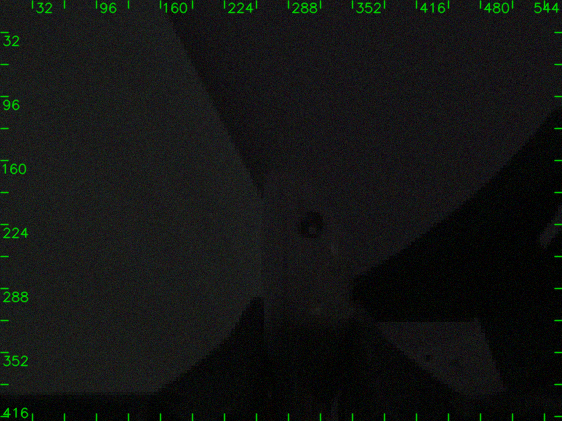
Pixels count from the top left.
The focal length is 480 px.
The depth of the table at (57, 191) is 43.0 cm.
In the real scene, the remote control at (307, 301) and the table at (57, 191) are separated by 38.4 cm, point to point.
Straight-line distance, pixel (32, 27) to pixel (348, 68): 46.1 cm.
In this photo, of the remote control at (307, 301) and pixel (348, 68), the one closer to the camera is the remote control at (307, 301).
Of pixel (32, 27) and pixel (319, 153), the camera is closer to pixel (32, 27).
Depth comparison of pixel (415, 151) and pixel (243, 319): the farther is pixel (415, 151).
